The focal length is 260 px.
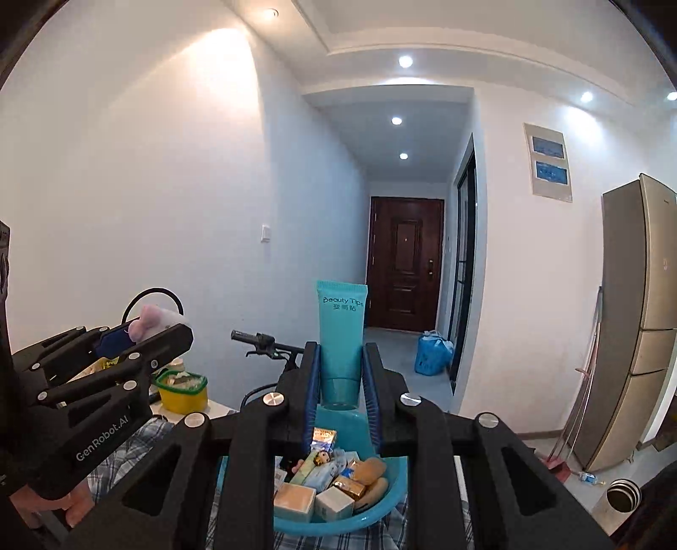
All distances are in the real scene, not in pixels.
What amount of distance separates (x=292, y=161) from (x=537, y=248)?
5.451 feet

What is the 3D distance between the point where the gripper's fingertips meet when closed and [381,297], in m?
4.15

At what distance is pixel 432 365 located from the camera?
2.50 metres

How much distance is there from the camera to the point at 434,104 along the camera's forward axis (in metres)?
1.60

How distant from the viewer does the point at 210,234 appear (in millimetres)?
1030

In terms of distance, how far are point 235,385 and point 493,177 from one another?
1.89 meters

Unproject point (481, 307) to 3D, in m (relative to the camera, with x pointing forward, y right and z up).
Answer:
(1.343, 0.840, -0.146)

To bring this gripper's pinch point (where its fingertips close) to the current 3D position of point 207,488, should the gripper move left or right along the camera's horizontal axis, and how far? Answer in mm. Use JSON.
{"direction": "left", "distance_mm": 36}

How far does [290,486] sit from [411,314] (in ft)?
13.01

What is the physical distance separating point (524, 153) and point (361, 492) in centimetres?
179.8

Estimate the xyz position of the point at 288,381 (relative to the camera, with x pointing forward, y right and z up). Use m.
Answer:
(0.093, -0.018, -0.037)

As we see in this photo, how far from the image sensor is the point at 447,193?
3.61 metres

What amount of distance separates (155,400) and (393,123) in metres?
2.61

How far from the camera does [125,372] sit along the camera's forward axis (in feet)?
0.27

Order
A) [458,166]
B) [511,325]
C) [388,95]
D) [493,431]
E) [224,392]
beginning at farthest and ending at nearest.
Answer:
1. [458,166]
2. [388,95]
3. [511,325]
4. [224,392]
5. [493,431]

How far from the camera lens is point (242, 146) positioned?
1120mm

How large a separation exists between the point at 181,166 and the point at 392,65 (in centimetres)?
143.5

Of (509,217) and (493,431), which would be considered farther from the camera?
(509,217)

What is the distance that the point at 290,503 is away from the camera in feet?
0.94

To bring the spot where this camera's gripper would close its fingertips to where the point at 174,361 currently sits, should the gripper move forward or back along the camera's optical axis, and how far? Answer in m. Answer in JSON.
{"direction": "forward", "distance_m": 0.538}

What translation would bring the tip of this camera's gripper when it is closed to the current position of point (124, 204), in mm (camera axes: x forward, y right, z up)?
(470, -684, 287)

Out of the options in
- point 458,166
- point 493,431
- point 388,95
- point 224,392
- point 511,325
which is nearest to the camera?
point 493,431

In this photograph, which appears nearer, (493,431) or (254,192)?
(493,431)

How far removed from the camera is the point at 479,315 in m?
1.36

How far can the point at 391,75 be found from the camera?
1.35 meters

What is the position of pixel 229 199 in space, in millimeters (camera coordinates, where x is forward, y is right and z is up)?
(1115, -505, 391)
